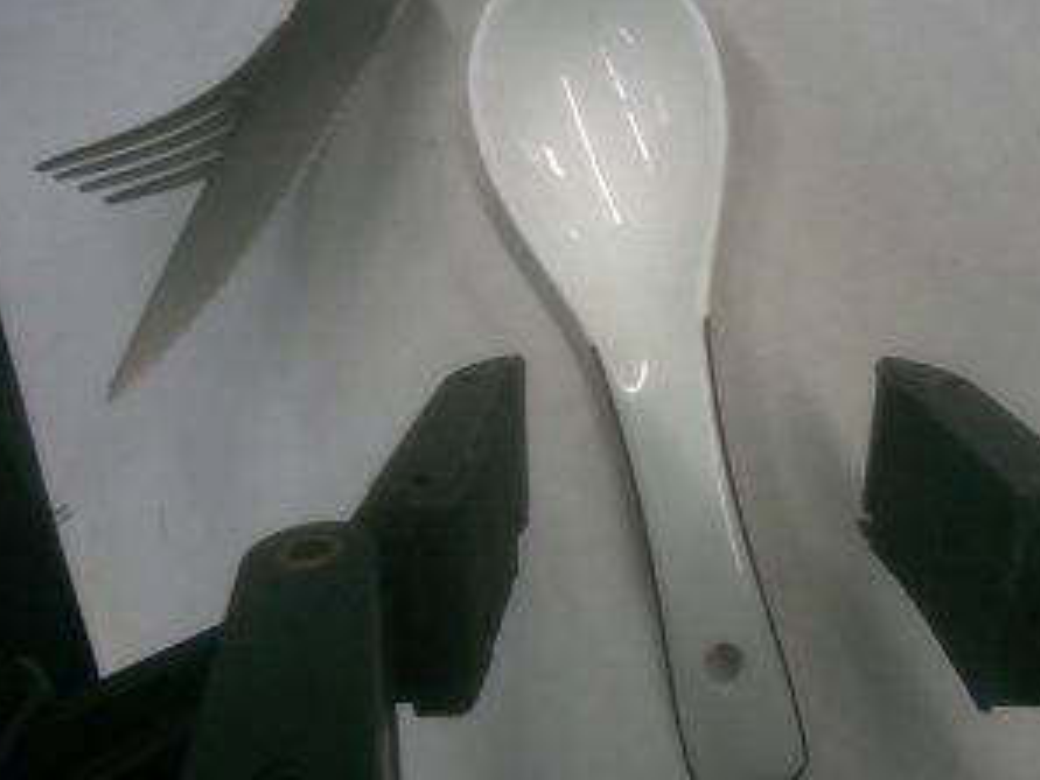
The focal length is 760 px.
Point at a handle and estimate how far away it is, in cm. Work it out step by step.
Pixel: (730, 683)
Endpoints: (655, 571), (747, 551)
Size in the image = √((747 - 655)² + (571 - 551)²) = 94 px
Real size ≈ 1.5 cm
Distance = focal length · real size / size in the image = 760 · 1.5 / 94 = 12.1 cm
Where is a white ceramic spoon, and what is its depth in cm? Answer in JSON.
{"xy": [597, 75], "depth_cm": 12.7}
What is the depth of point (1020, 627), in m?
0.071
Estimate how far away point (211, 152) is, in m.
0.152
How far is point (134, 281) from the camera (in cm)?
14.9
